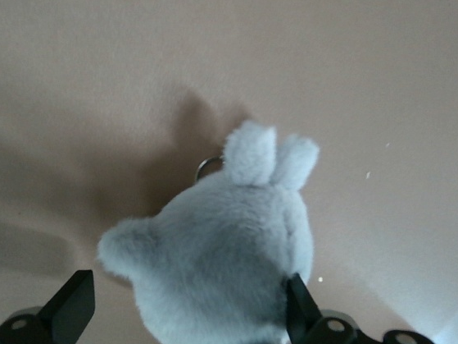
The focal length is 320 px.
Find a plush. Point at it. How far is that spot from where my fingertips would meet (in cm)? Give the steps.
Where the fingertips would meet: pixel (187, 289), depth ≈ 16.4 cm
Plush: pixel (207, 264), depth ≈ 12.9 cm
Ahead = object depth − fingertip depth = 12.9 − 16.4 = -3.5 cm
Right of the fingertips ≈ 1.0 cm
Down from the fingertips ≈ -2.4 cm
Total distance = √(ahead² + right² + down²) = √((-3.5)² + 1.0² + (-2.4)²) = 4.4 cm
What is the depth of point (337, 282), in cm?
24.5
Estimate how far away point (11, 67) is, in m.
0.12
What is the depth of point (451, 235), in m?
0.29
